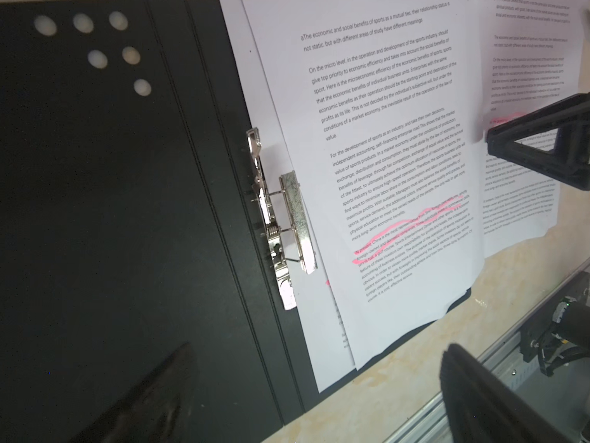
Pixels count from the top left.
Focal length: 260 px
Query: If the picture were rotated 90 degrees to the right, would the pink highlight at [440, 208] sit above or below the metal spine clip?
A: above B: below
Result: B
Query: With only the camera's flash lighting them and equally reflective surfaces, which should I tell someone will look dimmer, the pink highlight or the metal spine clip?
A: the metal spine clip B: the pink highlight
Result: B
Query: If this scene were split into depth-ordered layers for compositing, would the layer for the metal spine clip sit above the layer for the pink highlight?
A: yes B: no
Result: A
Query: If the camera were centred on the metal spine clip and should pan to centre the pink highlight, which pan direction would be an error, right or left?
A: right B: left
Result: B
